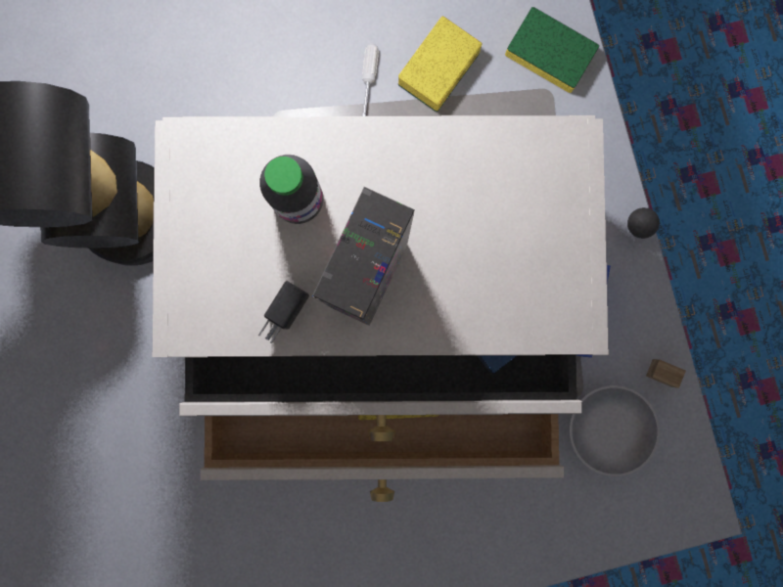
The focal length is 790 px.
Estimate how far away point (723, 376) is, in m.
1.693
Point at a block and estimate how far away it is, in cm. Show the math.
Location: (666, 373)
Edge pixels: (650, 366), (682, 380)
Apparent span = √((682 − 650)² + (380 − 366)²) = 35 px
Actual span ≈ 4.3 cm
Depth = focal length × actual span / apparent span = 790 × 4.3 / 35 = 97.1 cm
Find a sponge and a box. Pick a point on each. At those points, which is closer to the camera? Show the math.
Sponge: at (439, 64), depth ≈ 101.1 cm
Box: at (365, 256), depth ≈ 56.0 cm
Depths: 56.0 < 101.1
Closer: box
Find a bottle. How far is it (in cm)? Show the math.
Location: (292, 189)
Edge pixels: (269, 204), (315, 173)
Apparent span = √((315 − 269)² + (204 − 173)²) = 55 px
Actual span ≈ 4.7 cm
Depth = focal length × actual span / apparent span = 790 × 4.7 / 55 = 67.5 cm
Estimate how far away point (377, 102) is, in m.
1.046
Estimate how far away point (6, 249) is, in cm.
103.0
